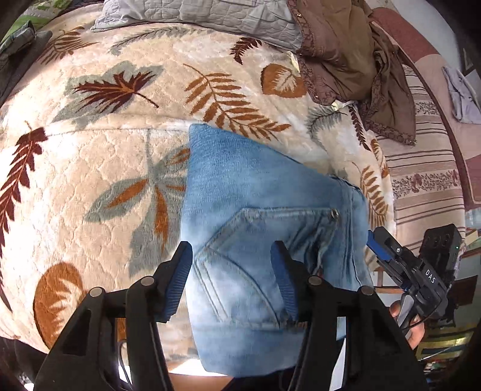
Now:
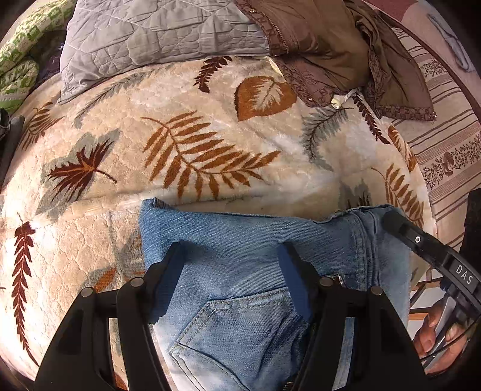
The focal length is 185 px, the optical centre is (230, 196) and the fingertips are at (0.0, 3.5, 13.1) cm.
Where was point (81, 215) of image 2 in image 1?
[117, 127]
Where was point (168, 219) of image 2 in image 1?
[228, 137]
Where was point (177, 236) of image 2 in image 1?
[234, 151]
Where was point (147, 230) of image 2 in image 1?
[205, 142]
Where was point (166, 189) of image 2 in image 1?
[208, 123]
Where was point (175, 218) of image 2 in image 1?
[234, 138]
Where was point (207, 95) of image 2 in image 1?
[240, 66]
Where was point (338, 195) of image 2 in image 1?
[327, 170]
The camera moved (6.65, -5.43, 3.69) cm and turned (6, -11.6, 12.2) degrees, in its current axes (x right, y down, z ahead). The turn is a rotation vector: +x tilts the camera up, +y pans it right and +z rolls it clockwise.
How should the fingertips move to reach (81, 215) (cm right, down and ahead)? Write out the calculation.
Match in image 1: (117, 127)
Lens distortion: too large to triangulate
Depth ≈ 15.6 cm
Right of the camera ≈ -16.6 cm
Down from the camera ≈ 2.1 cm
From the fingertips = (right, down, depth) - fingertips = (-16.6, 2.1, 15.6) - (0.0, 3.5, 13.1) = (-16.6, -1.4, 2.5) cm
Would the fingertips close on that exact spot? no
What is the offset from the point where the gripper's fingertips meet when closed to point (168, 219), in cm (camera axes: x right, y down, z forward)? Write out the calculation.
Match in image 1: (228, 137)
Lens distortion: small
Without the rotation = (228, 137) rotated by (-6, 11.6, -12.2) degrees = (255, 155)
Shift in x = 255 - 168 = 87 px
Pixels from centre = 255 - 230 = 25 px
Depth = (focal length × move right - pixels from centre × move ahead) / shift = (185 × 6.65 - 25 × 3.69) / 87 = (1230.25 - 92.25) / 87 = 1138 / 87 = 13.1 cm
Right of the camera ≈ -4.6 cm
Down from the camera ≈ 1.7 cm
From the fingertips = (right, down, depth) - fingertips = (-4.6, 1.7, 13.1) - (0.0, 3.5, 13.1) = (-4.6, -1.8, 0.0) cm
Would the fingertips close on that exact spot? maybe
